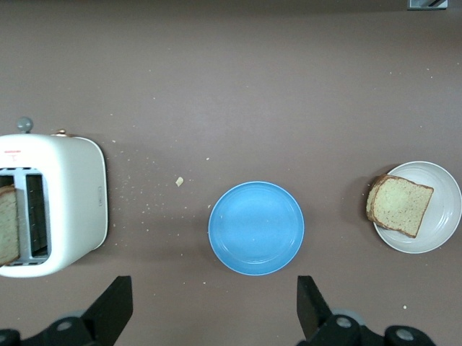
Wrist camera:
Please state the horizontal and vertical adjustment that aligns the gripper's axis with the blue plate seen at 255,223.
Go 5.7 centimeters to the right and 7.5 centimeters down.

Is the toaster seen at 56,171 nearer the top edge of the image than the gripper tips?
Yes.

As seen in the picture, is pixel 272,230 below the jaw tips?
No.

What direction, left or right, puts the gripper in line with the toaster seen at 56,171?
Left, judging by the image.

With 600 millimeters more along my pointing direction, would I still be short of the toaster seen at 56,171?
No.

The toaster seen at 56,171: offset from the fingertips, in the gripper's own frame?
In the end effector's own frame, reaching the toaster seen at 56,171 takes a move of 25.7 centimeters to the left, 4.7 centimeters up and 25.9 centimeters forward.

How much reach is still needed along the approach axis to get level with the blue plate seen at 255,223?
Close to 42.5 centimeters.

